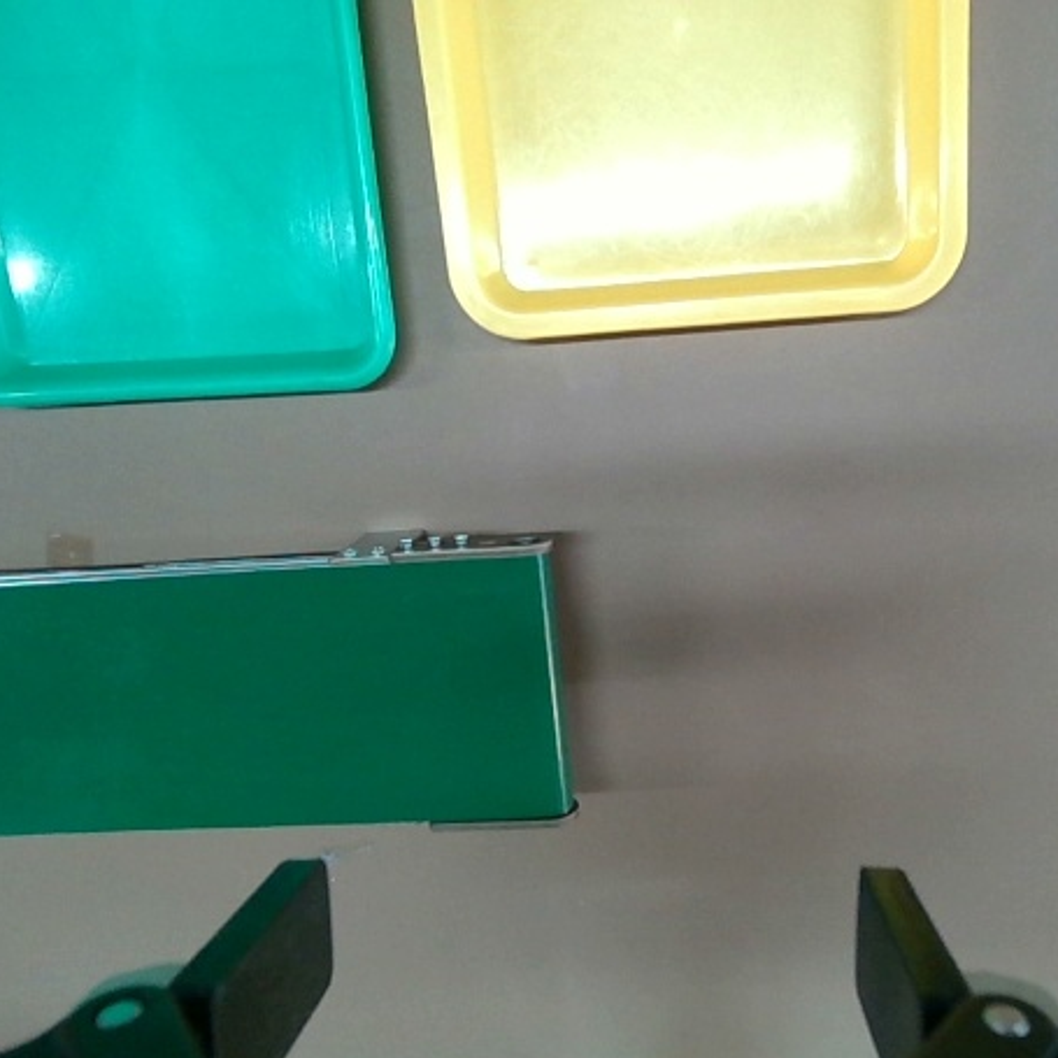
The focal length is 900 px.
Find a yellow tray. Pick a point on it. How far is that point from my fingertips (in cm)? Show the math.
Where the fingertips would meet: pixel (602, 889), depth ≈ 16.4 cm
Yellow tray: pixel (673, 163), depth ≈ 47.1 cm
Ahead = object depth - fingertip depth = 47.1 - 16.4 = 30.7 cm
Right of the fingertips ≈ 1.7 cm
Down from the fingertips ≈ -26.9 cm
Straight-line distance = sqrt(ahead^2 + right^2 + down^2) = sqrt(30.7^2 + 1.7^2 + (-26.9)^2) = 40.9 cm
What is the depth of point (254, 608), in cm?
47.3
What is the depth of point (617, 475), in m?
0.517
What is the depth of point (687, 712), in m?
0.553
